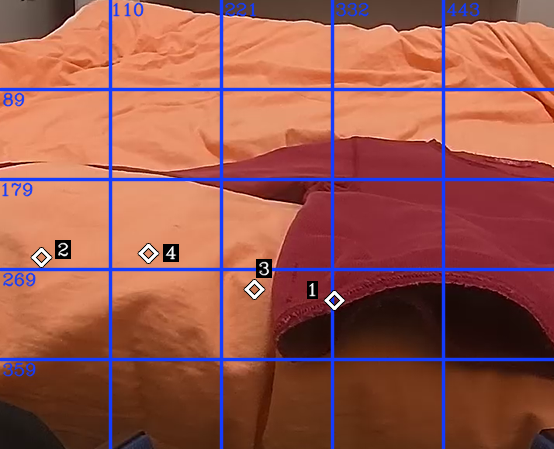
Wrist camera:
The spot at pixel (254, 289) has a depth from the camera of 10.5 inches.
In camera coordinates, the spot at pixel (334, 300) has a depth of 8.5 inches.
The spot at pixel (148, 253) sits 11.3 inches from the camera.
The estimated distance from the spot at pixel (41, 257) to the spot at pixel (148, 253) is 2.2 inches.
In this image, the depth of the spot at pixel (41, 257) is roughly 10.9 inches.
